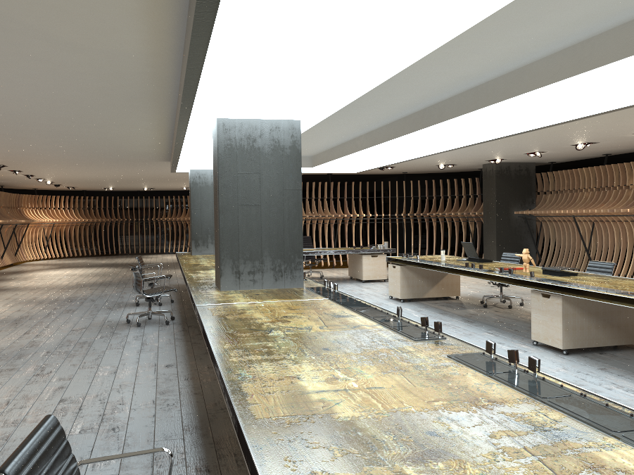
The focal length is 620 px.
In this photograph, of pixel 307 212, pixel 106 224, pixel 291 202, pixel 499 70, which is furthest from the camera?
pixel 106 224

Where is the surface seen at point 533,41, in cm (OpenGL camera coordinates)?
(161, 145, -461)

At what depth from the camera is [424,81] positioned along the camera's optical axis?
5911mm

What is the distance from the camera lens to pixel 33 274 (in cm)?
1786

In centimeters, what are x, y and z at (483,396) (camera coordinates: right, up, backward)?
(69, -66, -259)

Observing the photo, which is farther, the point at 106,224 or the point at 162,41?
the point at 106,224

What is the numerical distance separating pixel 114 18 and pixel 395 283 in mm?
7815

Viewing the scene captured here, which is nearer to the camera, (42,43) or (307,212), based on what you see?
(42,43)

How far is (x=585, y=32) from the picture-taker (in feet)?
14.4

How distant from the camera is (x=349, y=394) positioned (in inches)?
104

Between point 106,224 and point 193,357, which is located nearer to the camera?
point 193,357

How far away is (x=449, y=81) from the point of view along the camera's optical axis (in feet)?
19.4

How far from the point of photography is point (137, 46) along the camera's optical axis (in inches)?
180

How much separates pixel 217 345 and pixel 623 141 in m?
9.98

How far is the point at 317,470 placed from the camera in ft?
6.10

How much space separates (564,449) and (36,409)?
4.30 meters

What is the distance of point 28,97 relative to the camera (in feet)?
21.0

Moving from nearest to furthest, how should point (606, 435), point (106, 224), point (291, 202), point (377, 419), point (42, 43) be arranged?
point (606, 435) → point (377, 419) → point (42, 43) → point (291, 202) → point (106, 224)

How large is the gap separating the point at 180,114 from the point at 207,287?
1.90 meters

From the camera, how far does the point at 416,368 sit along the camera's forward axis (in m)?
3.08

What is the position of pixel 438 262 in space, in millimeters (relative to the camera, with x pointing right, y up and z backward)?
(1931, -390, -9908)

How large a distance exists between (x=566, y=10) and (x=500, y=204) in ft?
39.0

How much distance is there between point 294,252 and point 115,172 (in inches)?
442
